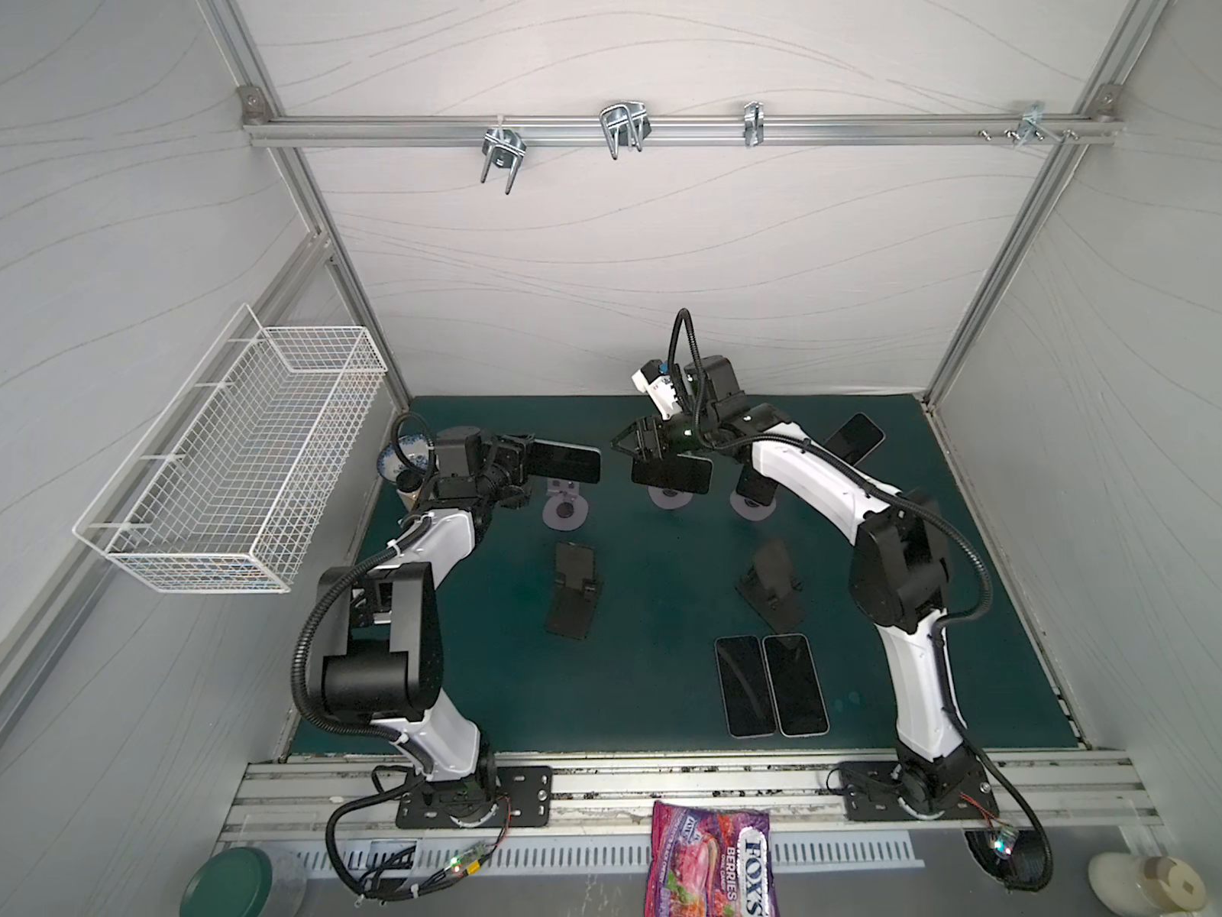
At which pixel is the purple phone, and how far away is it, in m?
(735, 662), 1.208 m
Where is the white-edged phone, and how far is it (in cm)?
(800, 708), 82.5 cm
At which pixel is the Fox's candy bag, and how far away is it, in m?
(718, 862), 0.690 m
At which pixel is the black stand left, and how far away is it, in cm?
(571, 601), 92.4 cm
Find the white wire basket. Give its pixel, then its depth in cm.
(231, 484), 69.9 cm
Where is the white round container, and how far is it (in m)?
(1135, 884), 0.636 m
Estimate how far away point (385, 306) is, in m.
1.082
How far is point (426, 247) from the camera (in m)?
0.985
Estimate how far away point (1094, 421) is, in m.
0.839
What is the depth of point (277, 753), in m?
0.833
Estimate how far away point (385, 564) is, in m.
0.510
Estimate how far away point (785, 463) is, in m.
0.662
